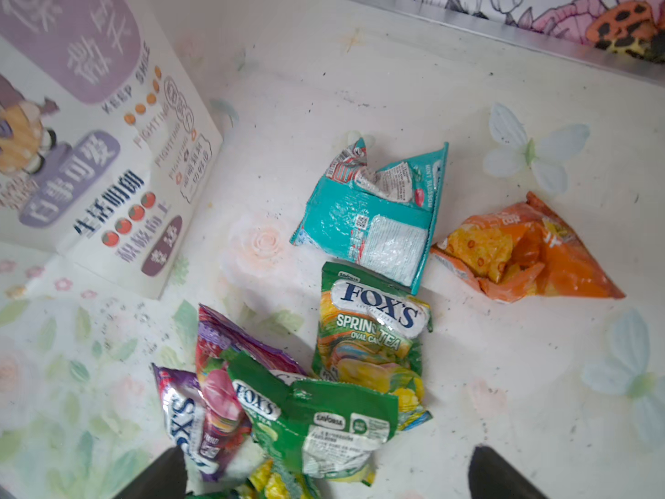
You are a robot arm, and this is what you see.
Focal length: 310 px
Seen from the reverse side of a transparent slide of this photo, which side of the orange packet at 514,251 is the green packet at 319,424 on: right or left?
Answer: Right
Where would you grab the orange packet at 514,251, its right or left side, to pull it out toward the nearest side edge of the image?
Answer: Right
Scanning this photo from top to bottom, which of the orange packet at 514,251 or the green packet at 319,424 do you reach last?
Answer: The green packet
